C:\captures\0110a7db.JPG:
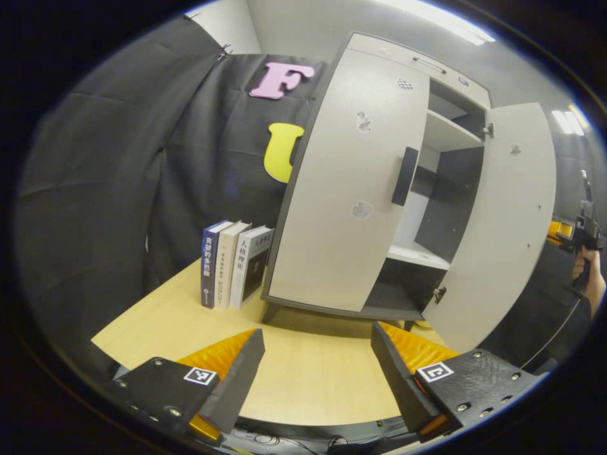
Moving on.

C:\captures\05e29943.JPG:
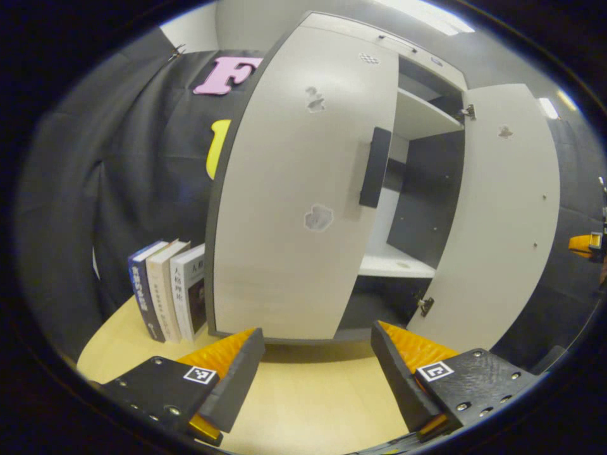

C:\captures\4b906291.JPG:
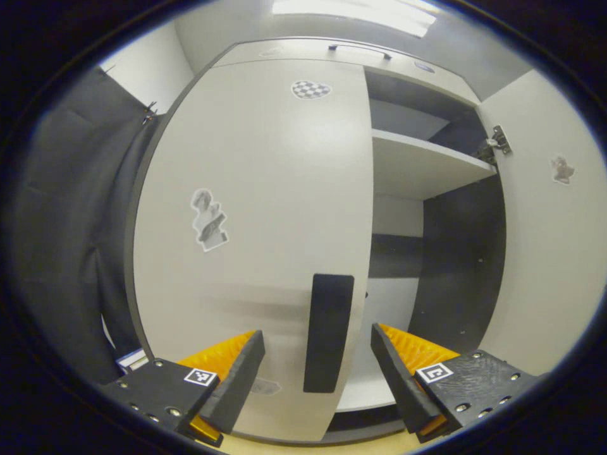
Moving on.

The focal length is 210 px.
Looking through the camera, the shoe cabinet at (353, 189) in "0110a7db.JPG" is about 0.434 m away.
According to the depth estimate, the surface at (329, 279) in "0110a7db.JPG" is 0.497 m from the camera.
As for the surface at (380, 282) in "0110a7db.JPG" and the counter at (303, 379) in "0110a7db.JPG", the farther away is the surface at (380, 282) in "0110a7db.JPG".
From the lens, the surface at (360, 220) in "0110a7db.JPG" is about 0.453 m away.
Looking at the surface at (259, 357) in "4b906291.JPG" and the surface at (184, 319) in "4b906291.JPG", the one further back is the surface at (184, 319) in "4b906291.JPG".
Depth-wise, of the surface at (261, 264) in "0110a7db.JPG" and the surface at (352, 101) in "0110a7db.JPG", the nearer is the surface at (352, 101) in "0110a7db.JPG".
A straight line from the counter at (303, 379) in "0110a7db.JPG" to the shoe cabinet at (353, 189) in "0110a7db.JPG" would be 0.537 m long.
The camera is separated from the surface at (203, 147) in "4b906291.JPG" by 0.186 m.
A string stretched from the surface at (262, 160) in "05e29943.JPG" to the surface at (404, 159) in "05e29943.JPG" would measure 0.490 m.
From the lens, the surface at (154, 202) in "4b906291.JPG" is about 0.179 m away.
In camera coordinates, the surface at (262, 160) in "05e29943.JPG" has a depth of 0.292 m.
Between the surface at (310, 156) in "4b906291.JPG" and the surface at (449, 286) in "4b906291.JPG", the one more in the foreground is the surface at (310, 156) in "4b906291.JPG".
